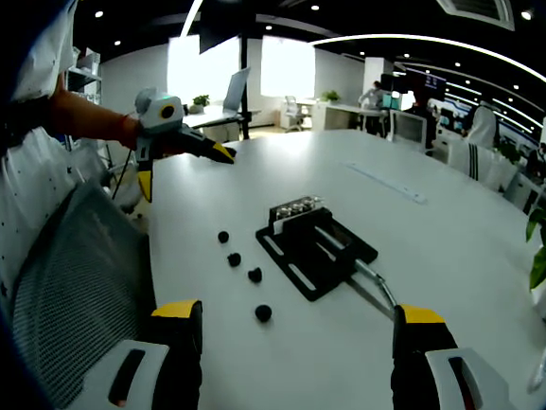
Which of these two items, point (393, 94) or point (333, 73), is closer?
point (393, 94)

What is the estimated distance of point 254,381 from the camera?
139mm

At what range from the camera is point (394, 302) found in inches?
7.26

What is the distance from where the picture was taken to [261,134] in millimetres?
4149

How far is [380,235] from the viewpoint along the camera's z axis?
317 mm

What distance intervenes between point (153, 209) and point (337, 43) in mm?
6228

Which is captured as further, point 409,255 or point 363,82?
point 363,82

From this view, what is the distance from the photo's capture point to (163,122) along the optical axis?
0.275 metres

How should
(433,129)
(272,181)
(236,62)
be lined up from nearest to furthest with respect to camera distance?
(272,181) < (433,129) < (236,62)

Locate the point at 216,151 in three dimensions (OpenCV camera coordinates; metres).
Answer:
(-0.100, -0.093, 0.331)

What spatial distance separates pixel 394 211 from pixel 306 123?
14.695ft

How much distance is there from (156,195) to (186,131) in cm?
22.3

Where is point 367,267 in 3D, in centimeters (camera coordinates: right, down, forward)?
(11.2, 7.5, 21.4)

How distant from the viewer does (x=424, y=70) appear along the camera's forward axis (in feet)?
12.333

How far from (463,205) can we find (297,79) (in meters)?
5.239

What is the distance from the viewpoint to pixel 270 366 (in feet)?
0.503

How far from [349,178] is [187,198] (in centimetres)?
42.0

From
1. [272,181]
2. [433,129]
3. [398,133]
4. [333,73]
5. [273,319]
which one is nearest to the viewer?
[273,319]

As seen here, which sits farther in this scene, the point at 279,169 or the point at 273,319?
the point at 279,169

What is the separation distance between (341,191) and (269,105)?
4.775 meters

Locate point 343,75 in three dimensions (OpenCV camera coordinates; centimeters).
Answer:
(203.7, -398.6, 491.9)

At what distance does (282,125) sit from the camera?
4643mm

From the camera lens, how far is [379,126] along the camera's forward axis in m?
3.638
